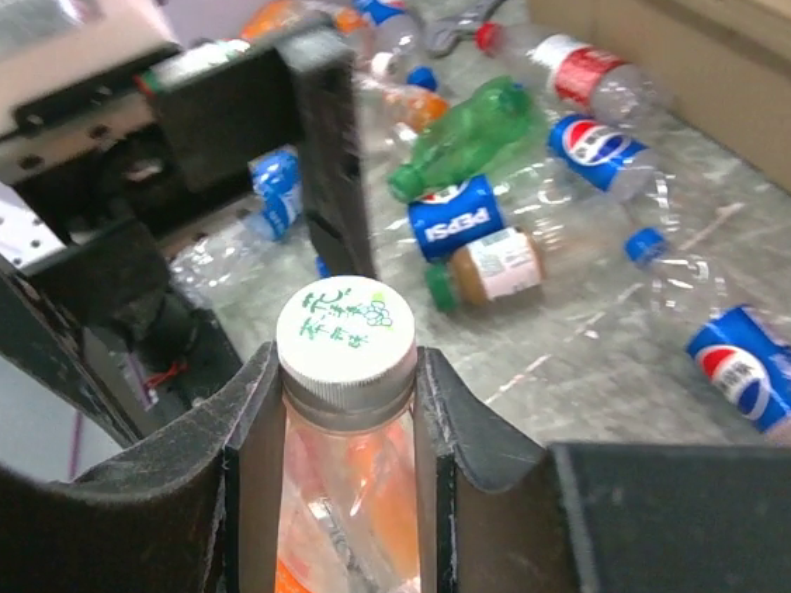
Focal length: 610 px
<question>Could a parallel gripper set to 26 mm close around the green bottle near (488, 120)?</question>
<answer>No</answer>
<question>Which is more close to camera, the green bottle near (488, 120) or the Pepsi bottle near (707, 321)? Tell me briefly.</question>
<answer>the Pepsi bottle</answer>
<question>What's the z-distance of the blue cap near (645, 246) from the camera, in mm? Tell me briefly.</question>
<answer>Maybe 479 mm.</answer>
